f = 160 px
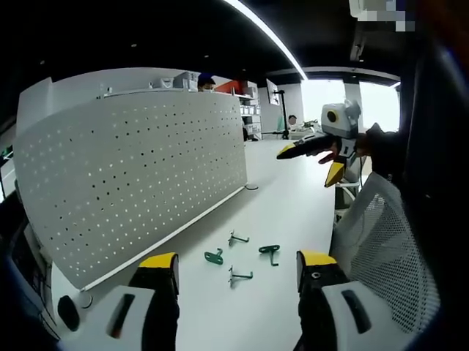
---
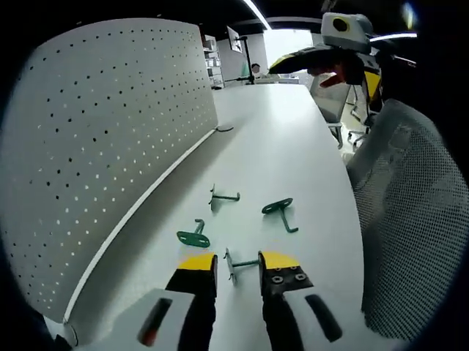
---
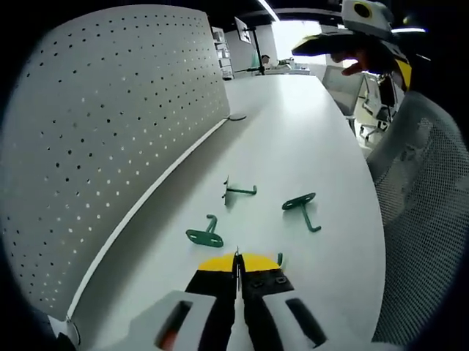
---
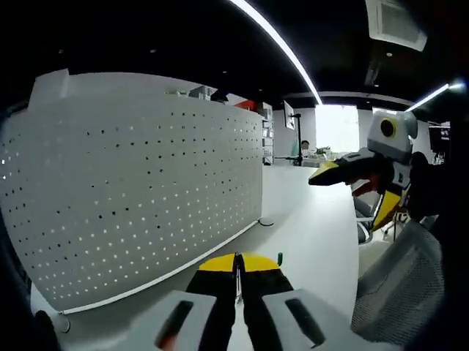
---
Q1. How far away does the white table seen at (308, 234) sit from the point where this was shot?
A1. 43.6 centimeters.

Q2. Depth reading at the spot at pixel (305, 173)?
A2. 142.5 centimeters.

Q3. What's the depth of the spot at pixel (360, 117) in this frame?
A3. 398.4 centimeters.

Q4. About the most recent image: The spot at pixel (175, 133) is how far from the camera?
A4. 26.4 centimeters.

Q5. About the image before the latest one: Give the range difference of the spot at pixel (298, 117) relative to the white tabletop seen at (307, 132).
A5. 6.7 centimeters.

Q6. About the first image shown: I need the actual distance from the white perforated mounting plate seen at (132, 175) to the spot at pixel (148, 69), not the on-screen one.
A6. 325.1 centimeters.

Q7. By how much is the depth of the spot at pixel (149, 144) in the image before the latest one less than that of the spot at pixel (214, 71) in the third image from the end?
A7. 347.2 centimeters.

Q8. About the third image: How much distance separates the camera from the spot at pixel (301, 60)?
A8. 375.2 centimeters.

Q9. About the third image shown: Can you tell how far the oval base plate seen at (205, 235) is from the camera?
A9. 15.6 centimeters.

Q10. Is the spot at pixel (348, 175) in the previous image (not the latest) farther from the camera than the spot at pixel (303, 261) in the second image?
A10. Yes.

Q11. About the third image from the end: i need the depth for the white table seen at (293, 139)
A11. 36.6 centimeters.

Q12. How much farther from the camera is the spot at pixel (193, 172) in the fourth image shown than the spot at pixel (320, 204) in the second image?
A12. 10.7 centimeters.

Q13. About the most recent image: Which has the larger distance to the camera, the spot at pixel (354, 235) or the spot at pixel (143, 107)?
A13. The spot at pixel (354, 235).

